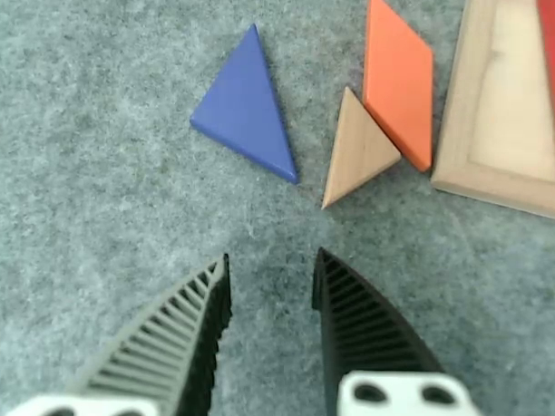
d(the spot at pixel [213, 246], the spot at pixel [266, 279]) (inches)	0.9
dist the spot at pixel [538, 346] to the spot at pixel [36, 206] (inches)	7.4
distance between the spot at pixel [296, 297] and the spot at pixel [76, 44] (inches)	5.2
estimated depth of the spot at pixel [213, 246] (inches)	5.9
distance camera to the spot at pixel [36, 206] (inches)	6.0
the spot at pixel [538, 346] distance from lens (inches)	5.8
